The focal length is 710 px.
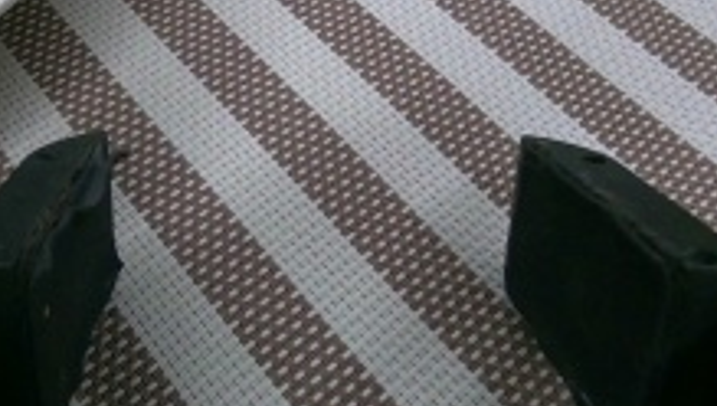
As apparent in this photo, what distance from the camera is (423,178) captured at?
11.8 centimetres

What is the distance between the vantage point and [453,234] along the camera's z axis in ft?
0.374

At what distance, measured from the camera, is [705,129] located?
0.129m

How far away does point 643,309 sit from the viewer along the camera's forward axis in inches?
2.86

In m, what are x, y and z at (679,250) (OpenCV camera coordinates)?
(0.029, 0.004, 0.070)

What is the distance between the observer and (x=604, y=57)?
5.29 inches

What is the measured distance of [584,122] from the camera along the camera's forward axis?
0.416ft

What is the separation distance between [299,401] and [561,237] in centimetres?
4.1

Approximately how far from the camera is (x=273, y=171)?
0.377 feet

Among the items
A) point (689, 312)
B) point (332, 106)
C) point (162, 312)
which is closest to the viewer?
point (689, 312)

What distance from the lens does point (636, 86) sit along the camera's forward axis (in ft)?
0.433

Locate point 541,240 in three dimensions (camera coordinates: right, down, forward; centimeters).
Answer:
(2.1, 0.4, 8.9)

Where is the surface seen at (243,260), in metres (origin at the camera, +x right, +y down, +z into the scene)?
(-0.018, 0.009, 0.107)

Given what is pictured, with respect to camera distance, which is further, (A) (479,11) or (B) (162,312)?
(A) (479,11)

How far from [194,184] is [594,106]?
0.230 ft

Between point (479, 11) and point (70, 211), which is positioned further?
point (479, 11)

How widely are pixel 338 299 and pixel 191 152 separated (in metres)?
0.034

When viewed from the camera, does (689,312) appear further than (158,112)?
No

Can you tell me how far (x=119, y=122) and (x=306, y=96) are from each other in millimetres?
32

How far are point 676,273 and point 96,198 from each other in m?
0.061

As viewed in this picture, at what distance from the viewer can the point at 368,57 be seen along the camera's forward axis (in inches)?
5.04

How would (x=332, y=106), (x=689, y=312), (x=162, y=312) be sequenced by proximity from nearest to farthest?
(x=689, y=312) < (x=162, y=312) < (x=332, y=106)
